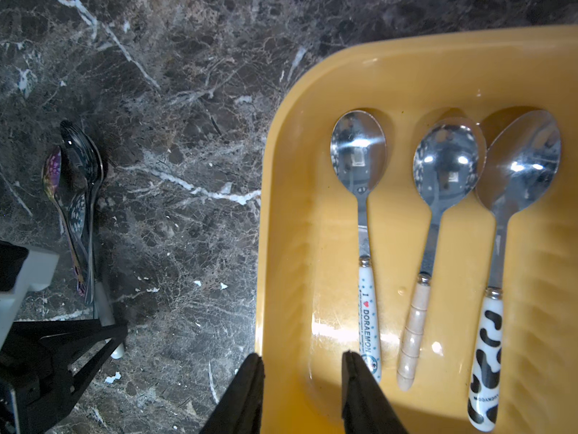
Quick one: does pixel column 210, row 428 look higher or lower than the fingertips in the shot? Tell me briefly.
In the shot, pixel column 210, row 428 appears lower than the fingertips.
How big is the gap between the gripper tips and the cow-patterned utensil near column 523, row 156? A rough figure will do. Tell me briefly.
15 centimetres in a straight line.
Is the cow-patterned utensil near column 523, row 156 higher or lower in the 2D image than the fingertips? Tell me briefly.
The cow-patterned utensil near column 523, row 156 is higher in the 2D image.
